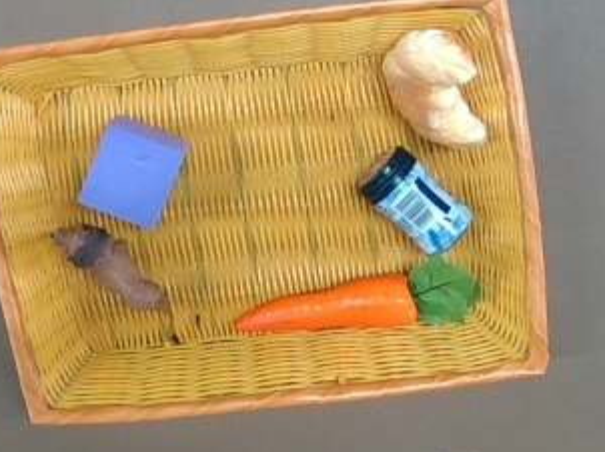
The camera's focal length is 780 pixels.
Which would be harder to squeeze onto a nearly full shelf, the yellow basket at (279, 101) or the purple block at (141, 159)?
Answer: the yellow basket
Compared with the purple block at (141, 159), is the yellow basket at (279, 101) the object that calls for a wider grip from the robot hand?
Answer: yes
